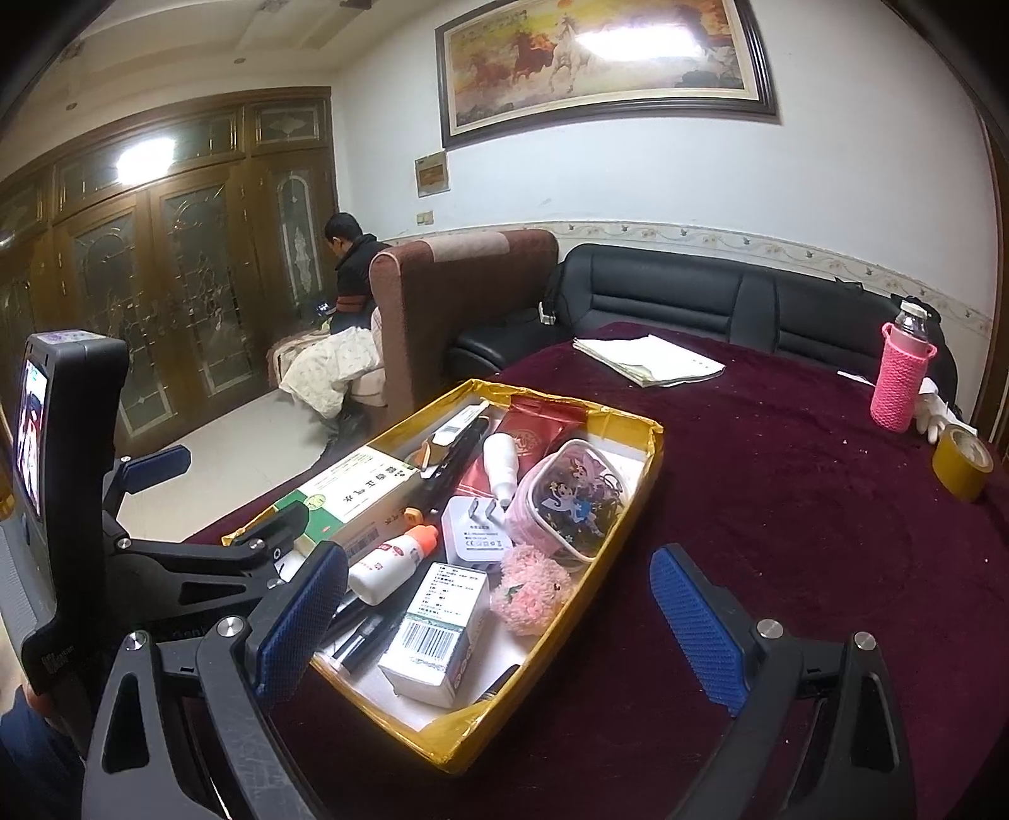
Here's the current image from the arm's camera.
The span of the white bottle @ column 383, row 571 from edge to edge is 2.6 cm.
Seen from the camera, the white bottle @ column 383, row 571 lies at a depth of 20.5 cm.
